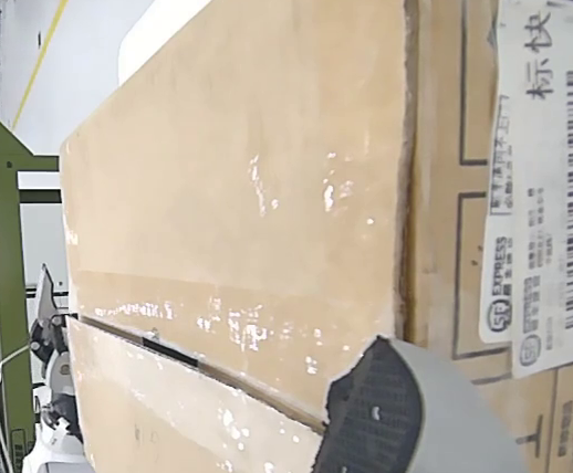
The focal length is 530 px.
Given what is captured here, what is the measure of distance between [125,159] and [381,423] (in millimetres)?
180

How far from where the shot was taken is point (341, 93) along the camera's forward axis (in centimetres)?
12.5

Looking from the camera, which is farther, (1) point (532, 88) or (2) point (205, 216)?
(2) point (205, 216)

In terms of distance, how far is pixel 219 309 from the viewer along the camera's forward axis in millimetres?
167

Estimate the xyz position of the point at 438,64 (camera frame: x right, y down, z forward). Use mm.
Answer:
(26, -30, 112)

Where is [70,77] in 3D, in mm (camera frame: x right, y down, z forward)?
(-1336, -1012, 3285)

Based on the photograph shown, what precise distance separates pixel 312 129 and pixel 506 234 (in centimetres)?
4.6

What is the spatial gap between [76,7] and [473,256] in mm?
3531

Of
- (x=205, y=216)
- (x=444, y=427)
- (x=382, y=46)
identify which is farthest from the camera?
(x=205, y=216)

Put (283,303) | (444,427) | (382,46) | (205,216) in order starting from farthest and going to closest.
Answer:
1. (205,216)
2. (283,303)
3. (382,46)
4. (444,427)

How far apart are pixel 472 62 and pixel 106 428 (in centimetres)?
27.5

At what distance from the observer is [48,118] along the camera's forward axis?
12.106ft

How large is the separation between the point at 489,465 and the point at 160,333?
0.487ft

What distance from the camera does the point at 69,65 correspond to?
3.28 m

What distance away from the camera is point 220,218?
164mm

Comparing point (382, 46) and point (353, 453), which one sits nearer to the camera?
point (353, 453)

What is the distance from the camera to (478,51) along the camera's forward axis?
117 mm

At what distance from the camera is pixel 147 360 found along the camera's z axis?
224 mm

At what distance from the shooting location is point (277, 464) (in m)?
0.15

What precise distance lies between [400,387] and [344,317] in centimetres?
3.1

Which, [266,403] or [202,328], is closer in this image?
[266,403]

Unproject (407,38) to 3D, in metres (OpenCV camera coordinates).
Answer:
(0.020, -0.035, 0.111)

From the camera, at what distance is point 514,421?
0.13 metres
